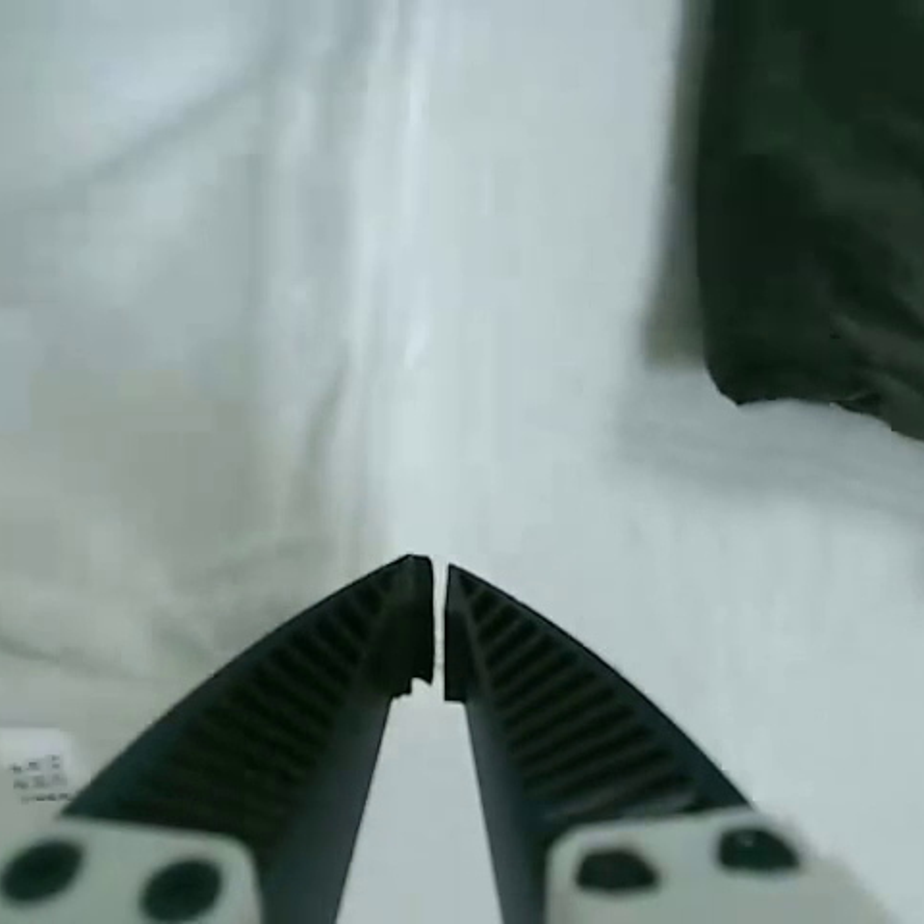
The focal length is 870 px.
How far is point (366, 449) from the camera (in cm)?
16.9
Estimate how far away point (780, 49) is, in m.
0.168
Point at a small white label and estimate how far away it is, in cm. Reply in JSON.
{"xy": [39, 759], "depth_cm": 15.7}
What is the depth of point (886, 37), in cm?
16.5
